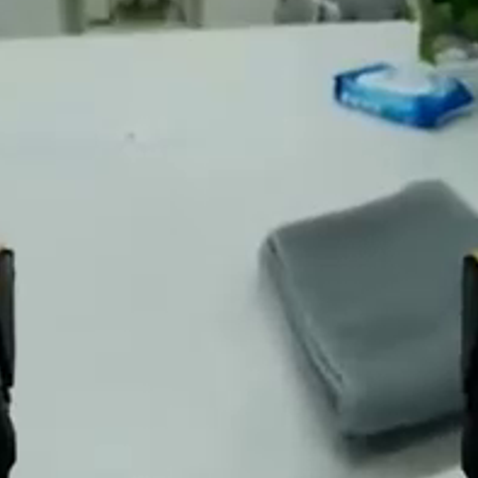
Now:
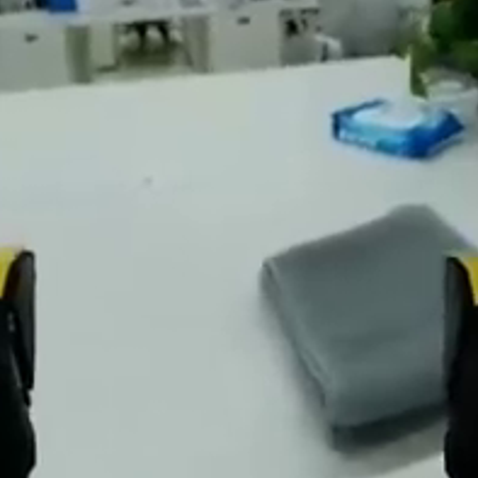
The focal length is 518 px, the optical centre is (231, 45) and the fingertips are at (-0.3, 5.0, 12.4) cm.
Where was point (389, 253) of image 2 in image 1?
[400, 230]
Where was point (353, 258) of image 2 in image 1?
[361, 235]
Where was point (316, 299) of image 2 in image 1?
[322, 281]
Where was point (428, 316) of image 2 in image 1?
[444, 308]
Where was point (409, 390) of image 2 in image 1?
[430, 396]
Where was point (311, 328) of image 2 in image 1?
[317, 315]
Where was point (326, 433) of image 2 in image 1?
[334, 431]
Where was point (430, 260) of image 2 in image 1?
[445, 244]
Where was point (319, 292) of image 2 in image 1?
[325, 272]
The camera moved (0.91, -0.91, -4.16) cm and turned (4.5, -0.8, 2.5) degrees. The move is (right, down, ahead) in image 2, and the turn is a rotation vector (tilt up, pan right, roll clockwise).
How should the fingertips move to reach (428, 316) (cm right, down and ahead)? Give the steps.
In image 1: (444, 308)
Lens distortion: too large to triangulate
Depth ≈ 27.1 cm
Right of the camera ≈ 12.1 cm
Down from the camera ≈ 16.7 cm
Offset = (right, down, depth) - fingertips = (12.1, 16.7, 27.1) - (-0.3, 5.0, 12.4) = (12.4, 11.7, 14.7) cm
If I closed now, would that point be between the fingertips? no
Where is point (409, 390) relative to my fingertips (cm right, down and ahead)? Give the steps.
In image 1: (430, 396)
Lens distortion: too large to triangulate
Depth ≈ 21.5 cm
Right of the camera ≈ 9.4 cm
Down from the camera ≈ 18.1 cm
Offset = (right, down, depth) - fingertips = (9.4, 18.1, 21.5) - (-0.3, 5.0, 12.4) = (9.7, 13.1, 9.1) cm
If I closed now, would that point be between the fingertips? no
